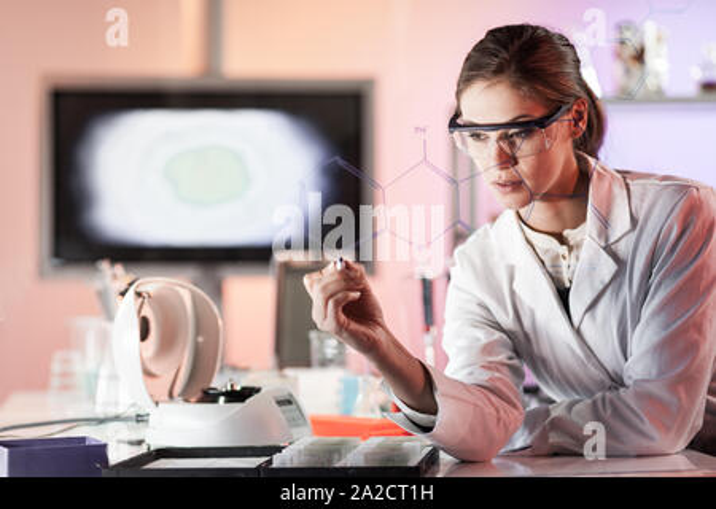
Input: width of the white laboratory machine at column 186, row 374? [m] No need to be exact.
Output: Just about 0.16 meters.
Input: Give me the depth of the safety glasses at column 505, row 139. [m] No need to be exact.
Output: Looks like 1.82 meters.
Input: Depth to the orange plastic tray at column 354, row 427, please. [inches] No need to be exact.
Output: The depth is 78 inches.
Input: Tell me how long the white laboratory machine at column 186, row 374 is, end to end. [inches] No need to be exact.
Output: It's about 10 inches long.
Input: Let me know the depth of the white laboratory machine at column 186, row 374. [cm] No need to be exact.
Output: The white laboratory machine at column 186, row 374 sits about 206 centimeters away.
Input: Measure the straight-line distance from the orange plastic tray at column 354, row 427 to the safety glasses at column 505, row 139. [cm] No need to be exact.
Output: It comes to 42 centimeters.
